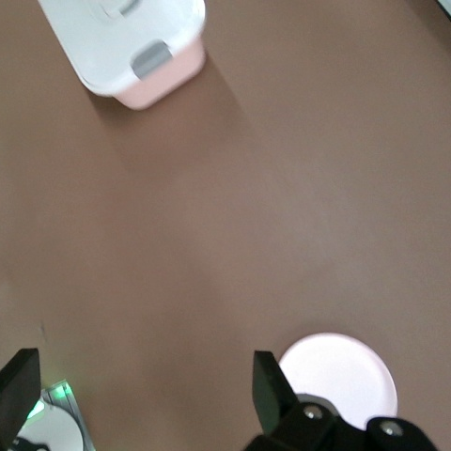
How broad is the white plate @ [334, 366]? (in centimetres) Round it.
11 cm
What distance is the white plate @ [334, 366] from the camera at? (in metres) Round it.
0.60 m
